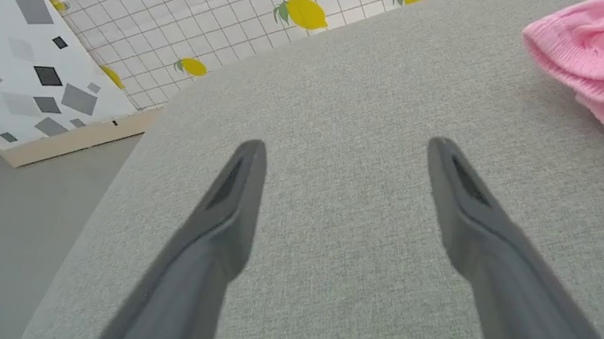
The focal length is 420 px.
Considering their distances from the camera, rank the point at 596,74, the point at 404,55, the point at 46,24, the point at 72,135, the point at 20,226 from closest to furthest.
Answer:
the point at 596,74, the point at 404,55, the point at 46,24, the point at 20,226, the point at 72,135

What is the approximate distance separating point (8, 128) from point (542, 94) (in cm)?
151.9

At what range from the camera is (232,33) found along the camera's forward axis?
1018mm

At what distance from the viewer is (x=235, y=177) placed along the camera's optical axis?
0.312 ft

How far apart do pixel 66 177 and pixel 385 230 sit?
4.266ft

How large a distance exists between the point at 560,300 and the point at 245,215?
0.196ft

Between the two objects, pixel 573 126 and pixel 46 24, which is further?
pixel 46 24

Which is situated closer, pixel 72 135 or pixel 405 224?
pixel 405 224

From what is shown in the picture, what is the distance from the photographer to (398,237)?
0.753 ft

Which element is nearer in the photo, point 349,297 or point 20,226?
point 349,297

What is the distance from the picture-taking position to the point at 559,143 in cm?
22.3

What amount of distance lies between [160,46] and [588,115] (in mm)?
1035

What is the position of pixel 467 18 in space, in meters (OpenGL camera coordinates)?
(0.151, 0.140, -0.359)

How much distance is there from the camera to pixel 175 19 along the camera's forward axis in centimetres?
100.6

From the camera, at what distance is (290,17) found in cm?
97.4

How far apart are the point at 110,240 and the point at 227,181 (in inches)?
11.64

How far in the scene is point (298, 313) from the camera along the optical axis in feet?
0.749

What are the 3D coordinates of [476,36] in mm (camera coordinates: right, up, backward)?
(145, 111, -326)

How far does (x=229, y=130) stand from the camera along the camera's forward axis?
383mm

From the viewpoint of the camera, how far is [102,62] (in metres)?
1.117

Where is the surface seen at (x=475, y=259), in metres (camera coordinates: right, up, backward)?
(0.035, -0.018, -0.083)

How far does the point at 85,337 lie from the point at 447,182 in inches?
10.93

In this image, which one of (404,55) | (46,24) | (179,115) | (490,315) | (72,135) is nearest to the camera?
(490,315)
